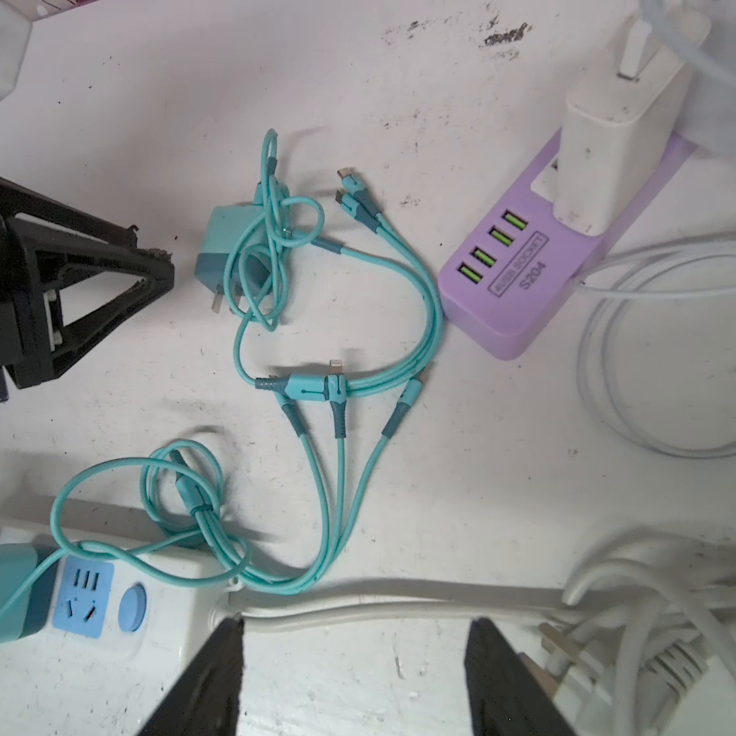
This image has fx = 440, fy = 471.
[request] Once the picture is rotated 180 degrees, which would have the smaller top-origin y pixel value, the white power strip at [163, 615] or the purple USB strip at [545, 271]?
[reply] The white power strip
[request] If I drag the white power strip at [163, 615] straight toward the white adapter at [606, 136], which way does it move in the image, left or right?
[reply] Right
[request] After a left-right flip of the image, is the white adapter at [606, 136] to the left or right of the white power strip at [163, 615]?
[reply] Left
